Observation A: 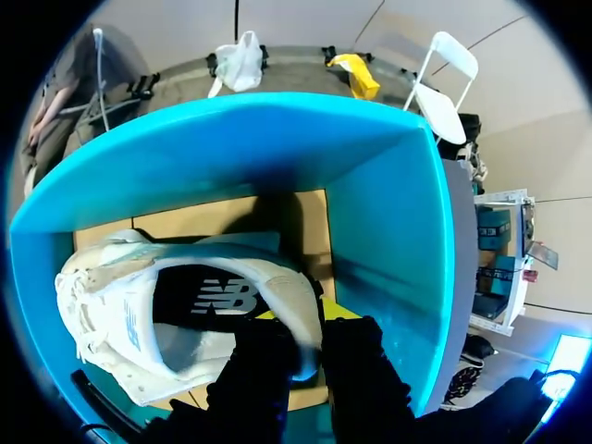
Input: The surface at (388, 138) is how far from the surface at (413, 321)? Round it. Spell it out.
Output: Nine centimetres.
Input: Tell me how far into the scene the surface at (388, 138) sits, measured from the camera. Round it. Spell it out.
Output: Eight centimetres.
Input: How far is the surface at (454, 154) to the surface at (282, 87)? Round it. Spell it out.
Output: One hundred twenty-eight centimetres.
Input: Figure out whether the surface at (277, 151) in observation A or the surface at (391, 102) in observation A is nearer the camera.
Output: The surface at (277, 151) in observation A.
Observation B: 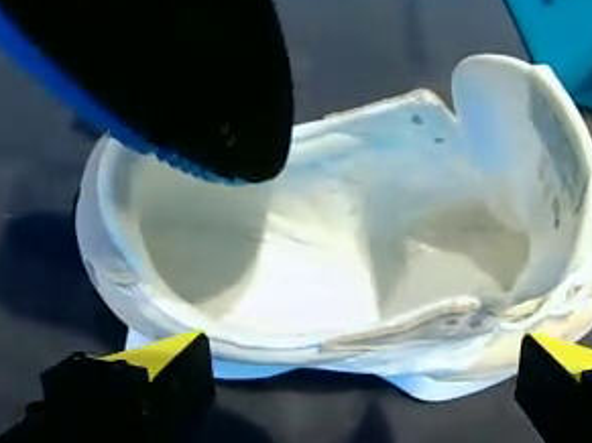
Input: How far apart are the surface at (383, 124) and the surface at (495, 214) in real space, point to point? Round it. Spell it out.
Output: Six centimetres.
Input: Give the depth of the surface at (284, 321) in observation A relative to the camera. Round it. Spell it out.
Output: Eight centimetres.
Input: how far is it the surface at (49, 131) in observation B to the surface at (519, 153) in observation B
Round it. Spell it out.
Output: Twenty-six centimetres.
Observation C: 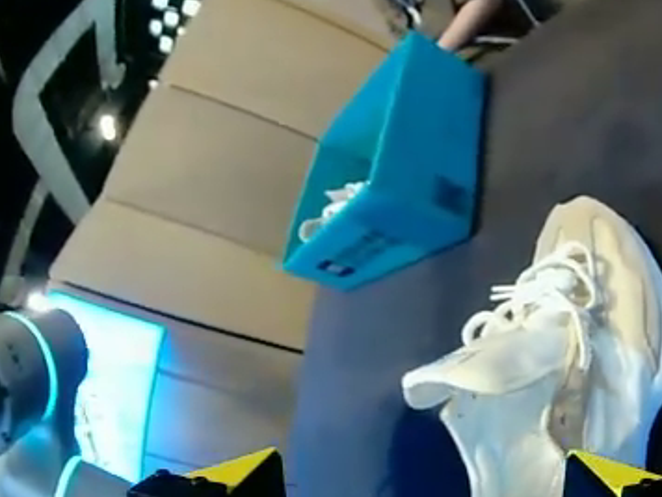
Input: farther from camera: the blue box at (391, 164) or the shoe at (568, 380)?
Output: The blue box.
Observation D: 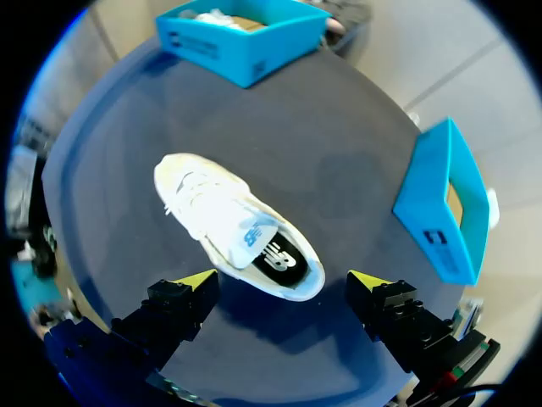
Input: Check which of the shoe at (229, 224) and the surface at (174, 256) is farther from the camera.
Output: The surface at (174, 256).
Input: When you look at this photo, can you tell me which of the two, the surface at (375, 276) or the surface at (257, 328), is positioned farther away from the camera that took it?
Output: The surface at (375, 276).
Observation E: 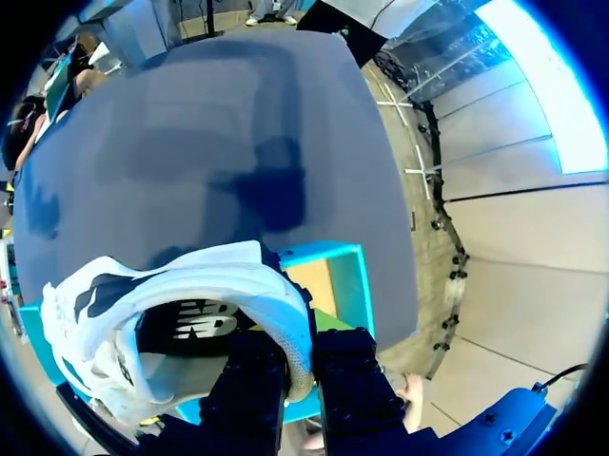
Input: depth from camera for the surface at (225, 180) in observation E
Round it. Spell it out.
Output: Thirty-six centimetres.
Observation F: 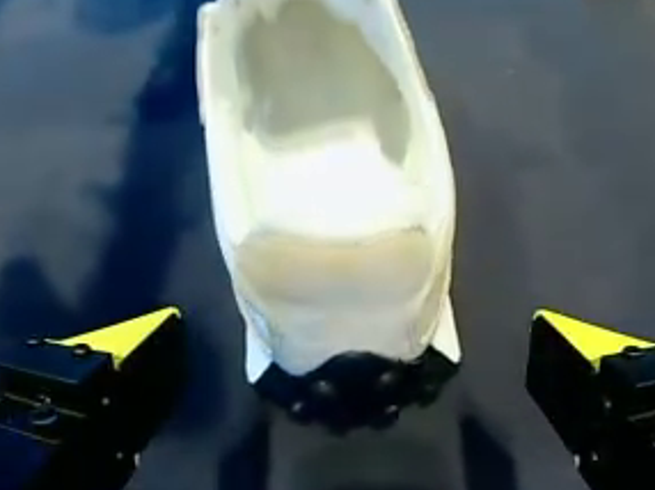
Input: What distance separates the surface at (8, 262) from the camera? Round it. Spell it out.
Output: Twenty-five centimetres.
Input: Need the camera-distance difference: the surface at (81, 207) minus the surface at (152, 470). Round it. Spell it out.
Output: Seven centimetres.
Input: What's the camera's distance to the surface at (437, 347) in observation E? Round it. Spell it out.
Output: One hundred fifty centimetres.
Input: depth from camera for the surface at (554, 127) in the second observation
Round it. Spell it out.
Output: Ten centimetres.
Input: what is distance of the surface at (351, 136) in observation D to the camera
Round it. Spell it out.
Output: Thirty-four centimetres.
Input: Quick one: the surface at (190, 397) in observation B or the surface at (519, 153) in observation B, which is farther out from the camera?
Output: The surface at (519, 153) in observation B.
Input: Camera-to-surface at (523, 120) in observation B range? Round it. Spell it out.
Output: Eleven centimetres.
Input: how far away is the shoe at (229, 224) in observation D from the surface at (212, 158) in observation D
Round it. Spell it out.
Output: Sixteen centimetres.
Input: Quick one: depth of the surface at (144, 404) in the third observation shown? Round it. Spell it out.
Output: One hundred fifty-six centimetres.
